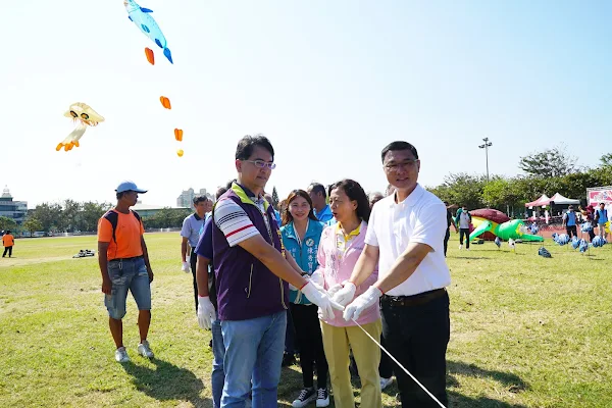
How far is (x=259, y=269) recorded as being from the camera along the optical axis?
99.3 inches

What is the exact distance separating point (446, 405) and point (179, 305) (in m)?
6.89

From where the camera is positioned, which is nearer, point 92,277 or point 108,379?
point 108,379

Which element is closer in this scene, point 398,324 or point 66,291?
point 398,324

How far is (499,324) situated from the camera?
5.94 metres

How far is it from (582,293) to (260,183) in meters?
7.81

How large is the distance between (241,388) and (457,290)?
277 inches

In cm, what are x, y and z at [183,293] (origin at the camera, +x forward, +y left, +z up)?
(973, 308, -224)

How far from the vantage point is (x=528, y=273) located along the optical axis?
10031 millimetres

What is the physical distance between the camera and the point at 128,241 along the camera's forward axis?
16.8 feet

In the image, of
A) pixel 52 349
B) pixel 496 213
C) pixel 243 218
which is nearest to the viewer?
pixel 243 218

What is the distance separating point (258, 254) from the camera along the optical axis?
2379mm

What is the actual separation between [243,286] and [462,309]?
560cm

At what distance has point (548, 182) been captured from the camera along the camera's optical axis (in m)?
37.8

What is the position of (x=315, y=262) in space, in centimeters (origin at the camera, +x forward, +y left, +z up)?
(429, -11, -65)

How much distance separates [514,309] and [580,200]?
3674 cm

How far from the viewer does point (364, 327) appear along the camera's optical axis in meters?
3.13

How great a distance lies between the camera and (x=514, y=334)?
18.0 ft

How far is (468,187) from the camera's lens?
43.2 m

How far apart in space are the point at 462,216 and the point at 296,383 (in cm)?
1417

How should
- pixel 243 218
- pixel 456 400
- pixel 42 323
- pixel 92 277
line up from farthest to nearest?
1. pixel 92 277
2. pixel 42 323
3. pixel 456 400
4. pixel 243 218

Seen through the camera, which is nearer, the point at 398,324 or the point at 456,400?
the point at 398,324

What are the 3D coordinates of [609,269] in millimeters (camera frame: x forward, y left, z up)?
(9953, -7779, -1687)
